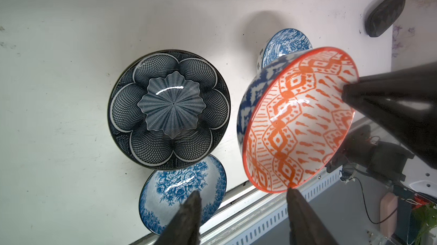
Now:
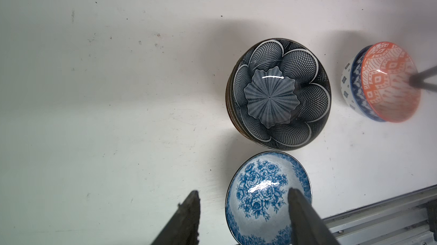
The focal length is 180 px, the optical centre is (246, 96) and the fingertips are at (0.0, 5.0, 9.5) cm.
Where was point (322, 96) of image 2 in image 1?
[223, 104]
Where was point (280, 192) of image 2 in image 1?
[202, 176]
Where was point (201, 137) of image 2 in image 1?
[107, 144]
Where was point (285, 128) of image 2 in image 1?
[191, 134]
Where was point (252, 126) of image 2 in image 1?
[149, 143]
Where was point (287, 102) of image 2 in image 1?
[193, 105]
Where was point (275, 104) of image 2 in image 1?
[181, 109]
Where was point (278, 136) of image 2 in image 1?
[181, 149]
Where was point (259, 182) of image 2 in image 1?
[181, 172]
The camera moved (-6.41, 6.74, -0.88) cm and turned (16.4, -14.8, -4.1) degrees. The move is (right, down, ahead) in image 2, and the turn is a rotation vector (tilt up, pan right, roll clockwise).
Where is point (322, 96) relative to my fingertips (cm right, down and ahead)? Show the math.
Match in image 1: (223, 104)
Lens distortion: small
With the camera's turn undone = (223, 104) rotated by (-16.4, 14.8, 4.1) degrees = (268, 158)
Disparity in y = 158 - 96 = 62 px
Pixels from centre = 158 - 96 = 62 px
Depth = (focal length · move down - pixels from centre · move ahead) / disparity = (180 · 6.74 - 62 · (-0.88)) / 62 = (1213.2 - (-54.56)) / 62 = 1267.76 / 62 = 20.4 cm
Right of the camera = (x - centre x) · depth / focal length = (322 - 246) · 20.4 / 180 = 8.6 cm
Down from the camera = (y - centre y) · depth / focal length = (96 - 96) · 20.4 / 180 = 0.0 cm
Offset = (right, down, depth) - fingertips = (8.6, 0.0, 20.4) - (0.0, 5.0, 9.5) = (8.6, -5.0, 10.9) cm
Would the fingertips close on that exact spot? no
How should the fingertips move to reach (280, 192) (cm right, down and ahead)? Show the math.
Match in image 1: (202, 176)
Lens distortion: small
With the camera's turn undone = (202, 176) rotated by (-16.4, 14.8, 4.1) degrees = (237, 242)
Disparity in y = 242 - 192 = 50 px
Pixels from centre = 242 - 96 = 146 px
Depth = (focal length · move down - pixels from centre · move ahead) / disparity = (180 · 6.74 - 146 · (-0.88)) / 50 = (1213.2 - (-128.48)) / 50 = 1341.68 / 50 = 26.8 cm
Right of the camera ≈ 5.1 cm
Down from the camera ≈ 13.5 cm
Offset = (right, down, depth) - fingertips = (5.1, 13.5, 26.8) - (0.0, 5.0, 9.5) = (5.1, 8.5, 17.3) cm
Would the fingertips close on that exact spot? no
